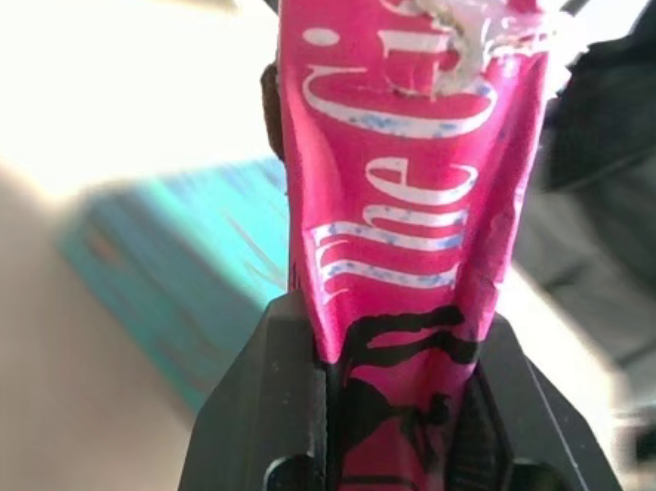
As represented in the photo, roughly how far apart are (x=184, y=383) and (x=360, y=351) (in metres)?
0.161

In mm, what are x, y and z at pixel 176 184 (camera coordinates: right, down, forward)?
(-63, -25, 244)

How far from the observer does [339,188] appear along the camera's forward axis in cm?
6.3

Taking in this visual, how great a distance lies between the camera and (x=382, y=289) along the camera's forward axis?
6.5 cm

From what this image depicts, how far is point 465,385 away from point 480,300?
0.011 metres

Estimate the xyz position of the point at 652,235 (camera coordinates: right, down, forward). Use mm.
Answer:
(452, -13, 822)

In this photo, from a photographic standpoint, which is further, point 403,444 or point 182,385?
point 182,385

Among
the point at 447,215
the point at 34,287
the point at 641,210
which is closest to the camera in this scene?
the point at 447,215

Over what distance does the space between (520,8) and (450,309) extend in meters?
0.032

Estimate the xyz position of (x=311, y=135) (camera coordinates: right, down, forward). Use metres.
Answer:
(-0.002, -0.011, 0.061)

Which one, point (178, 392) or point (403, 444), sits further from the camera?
point (178, 392)

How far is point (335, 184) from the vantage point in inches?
2.46

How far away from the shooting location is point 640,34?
0.832m

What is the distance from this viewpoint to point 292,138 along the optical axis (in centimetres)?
6.1

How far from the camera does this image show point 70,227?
0.227 m

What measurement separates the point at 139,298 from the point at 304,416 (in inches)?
6.83

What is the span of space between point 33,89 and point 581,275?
31.46 inches

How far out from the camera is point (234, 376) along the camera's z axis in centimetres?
6.8

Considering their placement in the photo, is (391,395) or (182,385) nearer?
(391,395)

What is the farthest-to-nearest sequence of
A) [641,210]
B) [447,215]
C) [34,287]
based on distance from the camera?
[641,210] → [34,287] → [447,215]

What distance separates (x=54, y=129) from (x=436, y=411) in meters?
0.245

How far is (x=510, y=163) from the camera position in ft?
0.203

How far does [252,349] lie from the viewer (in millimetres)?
70
